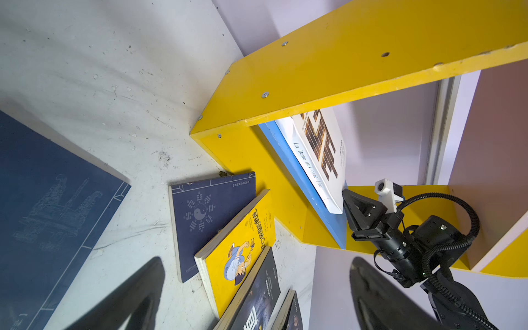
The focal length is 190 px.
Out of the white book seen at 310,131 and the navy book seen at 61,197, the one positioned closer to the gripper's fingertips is the navy book.
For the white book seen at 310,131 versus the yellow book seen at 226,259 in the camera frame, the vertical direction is up.
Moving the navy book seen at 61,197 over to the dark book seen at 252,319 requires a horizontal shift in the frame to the right.
